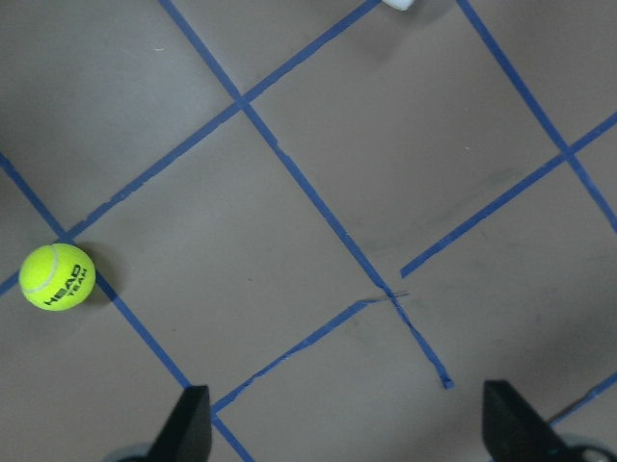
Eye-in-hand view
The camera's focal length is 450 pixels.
Q: Can you tell how far the point at (261, 115) is from the camera?
1) 4.9 inches 2) 9.5 inches 3) 18.2 inches
A: 3) 18.2 inches
Q: how far away is the point at (77, 141) from the camera in this shot
1) 11.9 inches 2) 18.3 inches
A: 2) 18.3 inches
Q: How far into the scene is the point at (152, 55), counting from the camera?
1) 17.9 inches 2) 86.8 inches 3) 51.3 inches 4) 30.3 inches
A: 1) 17.9 inches
Q: please estimate depth for the point at (167, 389)
1) 143.2 inches 2) 37.8 inches 3) 19.4 inches 4) 73.6 inches
A: 3) 19.4 inches
Q: Work out how far the point at (420, 206) is from the point at (167, 389).
1) 13.4 inches 2) 26.7 inches 3) 18.9 inches
A: 1) 13.4 inches
Q: Estimate the true distance between the point at (261, 115) and the point at (152, 55).
1) 13.9 inches 2) 8.3 inches 3) 5.0 inches 4) 3.0 inches
A: 3) 5.0 inches
Q: Tell me how far into the scene the point at (420, 206) sits, measured from the camera.
1) 33.3 inches 2) 18.6 inches 3) 106.6 inches 4) 59.6 inches
A: 2) 18.6 inches
